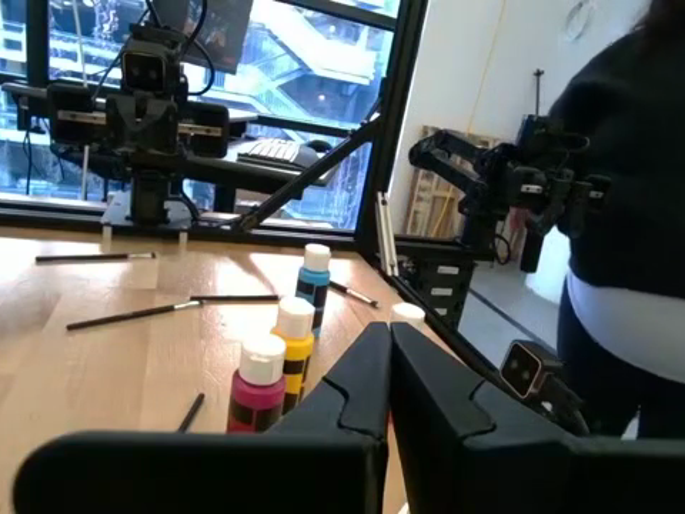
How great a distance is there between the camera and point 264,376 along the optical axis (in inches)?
10.77

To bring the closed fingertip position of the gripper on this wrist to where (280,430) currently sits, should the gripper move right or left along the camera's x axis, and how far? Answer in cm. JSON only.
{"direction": "left", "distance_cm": 1.8}

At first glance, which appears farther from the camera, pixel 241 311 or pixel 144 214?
pixel 144 214

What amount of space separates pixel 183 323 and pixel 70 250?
23.9 centimetres

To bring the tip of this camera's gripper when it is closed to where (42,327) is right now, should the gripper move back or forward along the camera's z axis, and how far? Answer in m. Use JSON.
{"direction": "forward", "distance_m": 0.317}

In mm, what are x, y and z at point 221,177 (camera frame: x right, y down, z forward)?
(-282, -185, 1083)

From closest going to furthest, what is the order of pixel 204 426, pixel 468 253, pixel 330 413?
pixel 330 413 → pixel 204 426 → pixel 468 253

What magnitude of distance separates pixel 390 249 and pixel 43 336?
0.502 meters

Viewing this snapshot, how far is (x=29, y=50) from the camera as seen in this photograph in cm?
110.5

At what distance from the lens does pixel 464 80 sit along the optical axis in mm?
3326

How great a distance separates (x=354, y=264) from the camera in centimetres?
76.7

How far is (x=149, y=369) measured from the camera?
0.400m

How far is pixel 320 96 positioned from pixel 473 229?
272.5cm

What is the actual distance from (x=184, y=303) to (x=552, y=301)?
3353mm

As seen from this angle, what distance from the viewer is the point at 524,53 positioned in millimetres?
3300

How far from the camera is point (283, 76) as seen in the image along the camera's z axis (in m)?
3.271

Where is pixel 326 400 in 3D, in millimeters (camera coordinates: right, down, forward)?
(-2, 21, 67)

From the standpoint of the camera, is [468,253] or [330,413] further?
[468,253]

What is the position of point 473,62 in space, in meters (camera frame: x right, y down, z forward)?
(0.928, -1.385, 3.286)

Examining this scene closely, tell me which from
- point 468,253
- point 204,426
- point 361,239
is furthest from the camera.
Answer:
point 468,253

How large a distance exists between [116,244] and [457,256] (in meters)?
0.591

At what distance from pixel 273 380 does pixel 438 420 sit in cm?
22.5

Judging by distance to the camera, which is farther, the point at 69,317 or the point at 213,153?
the point at 213,153

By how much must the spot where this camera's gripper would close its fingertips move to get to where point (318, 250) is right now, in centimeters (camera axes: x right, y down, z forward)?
(-3.5, -2.7, 37.1)

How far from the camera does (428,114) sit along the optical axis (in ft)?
11.142

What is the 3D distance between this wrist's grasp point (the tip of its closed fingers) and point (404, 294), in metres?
0.580

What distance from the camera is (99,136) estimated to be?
1.704ft
